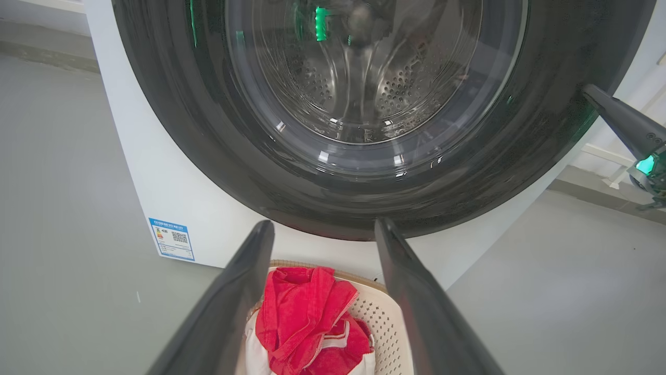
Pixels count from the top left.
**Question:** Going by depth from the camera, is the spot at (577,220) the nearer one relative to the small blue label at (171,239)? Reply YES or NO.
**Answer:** NO

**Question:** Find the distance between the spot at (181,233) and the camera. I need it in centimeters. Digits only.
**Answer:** 44.4

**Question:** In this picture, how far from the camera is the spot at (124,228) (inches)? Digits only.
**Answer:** 20.4

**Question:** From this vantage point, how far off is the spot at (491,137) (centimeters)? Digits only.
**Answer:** 30.9

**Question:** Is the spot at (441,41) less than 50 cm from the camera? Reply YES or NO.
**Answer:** YES

